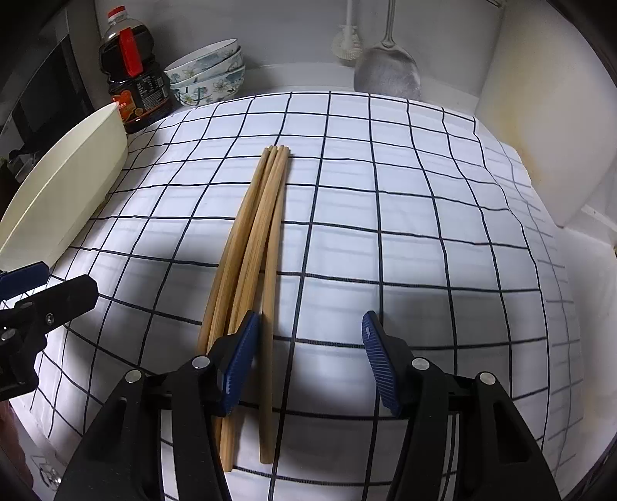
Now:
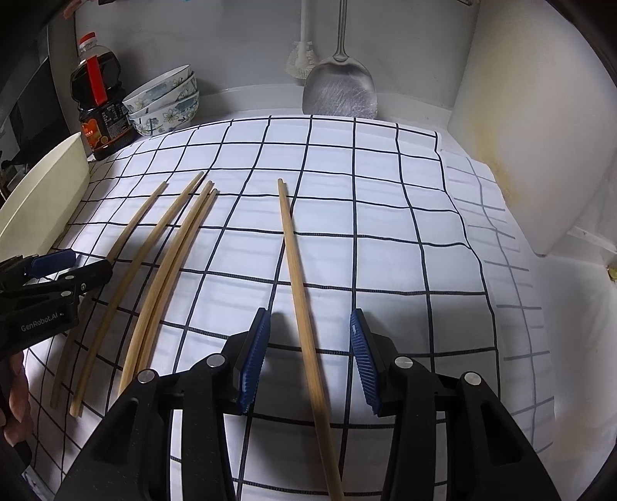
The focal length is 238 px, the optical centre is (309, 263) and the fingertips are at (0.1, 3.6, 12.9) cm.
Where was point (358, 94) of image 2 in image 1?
[404, 78]
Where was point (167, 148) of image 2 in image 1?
[223, 116]
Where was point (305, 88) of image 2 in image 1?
[356, 69]
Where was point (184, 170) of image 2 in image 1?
[250, 136]
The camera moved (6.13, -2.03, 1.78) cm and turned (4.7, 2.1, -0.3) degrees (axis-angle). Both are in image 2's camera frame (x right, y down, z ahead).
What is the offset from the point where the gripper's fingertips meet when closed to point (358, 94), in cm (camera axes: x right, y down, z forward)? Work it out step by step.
Match in image 1: (404, 78)
Lens distortion: too large to triangulate
Depth by eye ≈ 22.7 cm
Right of the camera ≈ 5.8 cm
Down from the camera ≈ -20.1 cm
From the fingertips = (right, down, depth) − fingertips = (5.8, -20.1, 22.7) − (0.1, 3.6, 12.9) = (5.7, -23.7, 9.8) cm
Is that point where the fingertips would close? no
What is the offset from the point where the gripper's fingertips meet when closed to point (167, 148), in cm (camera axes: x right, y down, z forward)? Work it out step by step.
Match in image 1: (223, 116)
Lens distortion: too large to triangulate
Depth by eye ≈ 22.8 cm
Right of the camera ≈ -17.4 cm
Down from the camera ≈ -14.0 cm
From the fingertips = (right, down, depth) − fingertips = (-17.4, -14.0, 22.8) − (0.1, 3.6, 12.9) = (-17.5, -17.6, 9.9) cm
Is that point where the fingertips would close? no
